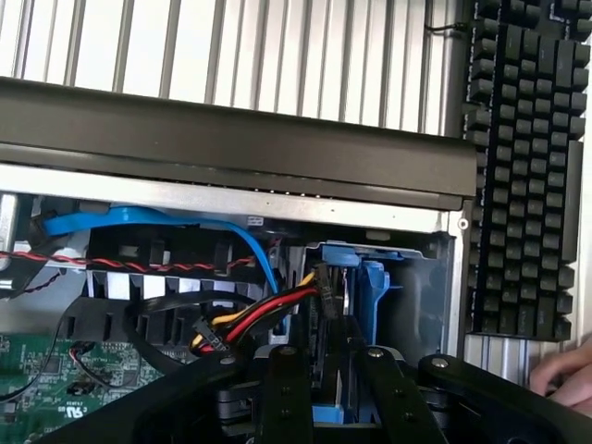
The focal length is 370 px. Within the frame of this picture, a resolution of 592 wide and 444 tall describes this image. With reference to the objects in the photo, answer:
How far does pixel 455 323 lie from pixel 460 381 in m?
0.077

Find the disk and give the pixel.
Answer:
(332, 297)

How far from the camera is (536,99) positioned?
33.1 centimetres

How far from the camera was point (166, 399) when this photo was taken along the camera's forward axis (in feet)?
0.275

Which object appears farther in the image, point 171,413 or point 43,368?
point 43,368

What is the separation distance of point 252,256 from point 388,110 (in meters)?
0.218

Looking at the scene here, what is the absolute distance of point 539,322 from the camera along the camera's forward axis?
12.76 inches

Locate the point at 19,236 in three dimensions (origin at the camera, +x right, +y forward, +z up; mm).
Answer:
(-121, 158, -5)

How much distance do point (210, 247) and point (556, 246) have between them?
31.2cm

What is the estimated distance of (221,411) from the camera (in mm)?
98

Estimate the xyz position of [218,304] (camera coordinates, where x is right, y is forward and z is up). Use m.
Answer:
(-0.047, 0.224, -0.049)

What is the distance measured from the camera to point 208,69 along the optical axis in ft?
1.083

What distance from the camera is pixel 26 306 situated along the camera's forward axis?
289mm

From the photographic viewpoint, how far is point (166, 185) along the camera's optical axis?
0.492 ft

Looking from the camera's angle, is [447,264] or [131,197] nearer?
[131,197]

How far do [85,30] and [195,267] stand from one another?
26.0 cm

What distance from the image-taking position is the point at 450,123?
0.352 meters

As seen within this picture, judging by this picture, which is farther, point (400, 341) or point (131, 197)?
point (400, 341)
